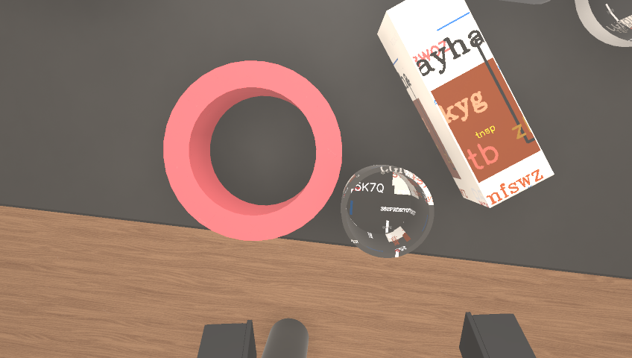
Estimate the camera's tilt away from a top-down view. 5 degrees
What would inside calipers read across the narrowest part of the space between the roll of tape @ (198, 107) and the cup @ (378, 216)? 0.7 cm
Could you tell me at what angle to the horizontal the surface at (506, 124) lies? 0 degrees
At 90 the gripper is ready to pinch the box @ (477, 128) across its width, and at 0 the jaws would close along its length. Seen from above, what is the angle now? 63 degrees
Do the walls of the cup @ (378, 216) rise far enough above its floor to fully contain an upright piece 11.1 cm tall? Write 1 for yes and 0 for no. 0
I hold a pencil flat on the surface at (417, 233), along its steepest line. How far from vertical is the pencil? 1 degree
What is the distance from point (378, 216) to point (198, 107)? 13.7 cm
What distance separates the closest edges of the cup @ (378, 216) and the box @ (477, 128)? 2.7 cm
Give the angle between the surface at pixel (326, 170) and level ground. 0 degrees
